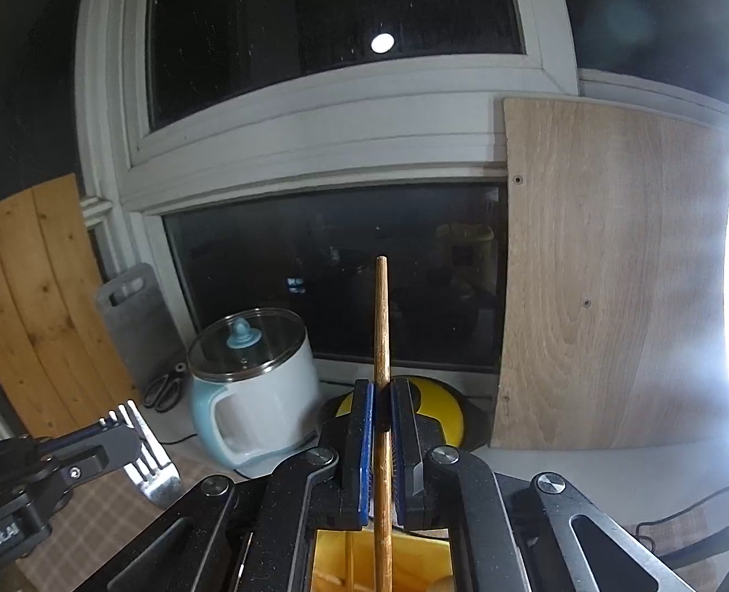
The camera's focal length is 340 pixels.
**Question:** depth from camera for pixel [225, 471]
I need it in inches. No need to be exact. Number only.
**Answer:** 16

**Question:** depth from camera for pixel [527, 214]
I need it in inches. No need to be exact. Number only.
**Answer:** 12

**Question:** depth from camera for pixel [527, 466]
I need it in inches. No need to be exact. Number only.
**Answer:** 14

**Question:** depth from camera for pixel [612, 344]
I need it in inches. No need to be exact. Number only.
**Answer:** 12

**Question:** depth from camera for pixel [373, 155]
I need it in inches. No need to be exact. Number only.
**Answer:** 14

